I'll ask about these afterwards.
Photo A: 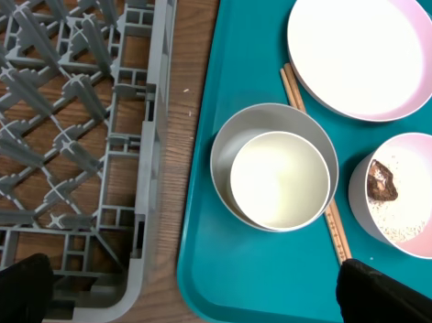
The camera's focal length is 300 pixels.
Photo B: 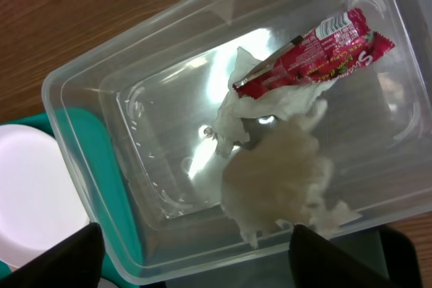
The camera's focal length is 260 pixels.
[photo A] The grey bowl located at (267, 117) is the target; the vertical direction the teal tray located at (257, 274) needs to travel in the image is up.
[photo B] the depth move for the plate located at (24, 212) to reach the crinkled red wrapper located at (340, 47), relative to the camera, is closer
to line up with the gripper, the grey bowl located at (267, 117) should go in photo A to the left.
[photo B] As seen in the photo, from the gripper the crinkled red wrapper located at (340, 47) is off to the right.
